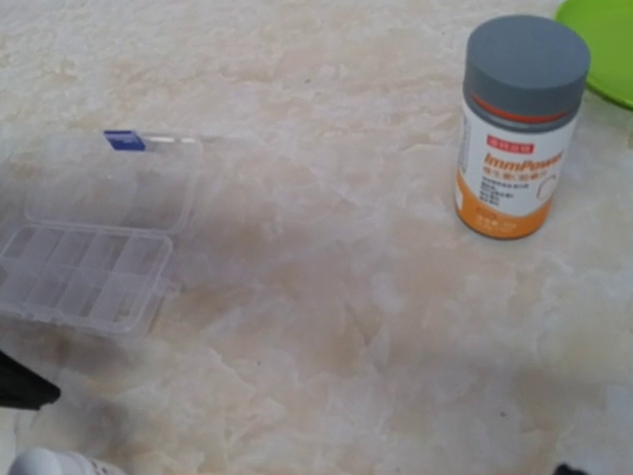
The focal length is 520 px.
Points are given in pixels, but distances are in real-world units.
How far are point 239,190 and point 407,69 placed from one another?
15.0 centimetres

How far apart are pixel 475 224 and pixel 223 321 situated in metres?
0.144

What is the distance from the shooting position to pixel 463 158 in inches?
9.65

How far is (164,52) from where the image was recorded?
0.430 metres

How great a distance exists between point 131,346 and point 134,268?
52mm

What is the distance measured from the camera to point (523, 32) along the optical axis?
202mm

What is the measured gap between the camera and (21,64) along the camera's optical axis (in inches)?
18.82

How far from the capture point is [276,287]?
0.924 ft

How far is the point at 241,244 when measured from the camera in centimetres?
30.2

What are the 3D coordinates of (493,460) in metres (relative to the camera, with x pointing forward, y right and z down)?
(0.213, 0.078, 0.099)

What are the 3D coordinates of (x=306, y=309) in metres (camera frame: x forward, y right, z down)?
(0.271, -0.005, 0.038)

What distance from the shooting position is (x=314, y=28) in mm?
407

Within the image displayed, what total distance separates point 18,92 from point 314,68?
11.57 inches

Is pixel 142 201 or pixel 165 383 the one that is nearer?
pixel 165 383

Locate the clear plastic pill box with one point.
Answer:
(83,271)

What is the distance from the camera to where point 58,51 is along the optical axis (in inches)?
18.66

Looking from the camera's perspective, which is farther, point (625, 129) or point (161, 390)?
point (625, 129)

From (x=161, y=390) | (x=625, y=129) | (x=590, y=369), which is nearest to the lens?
(x=590, y=369)
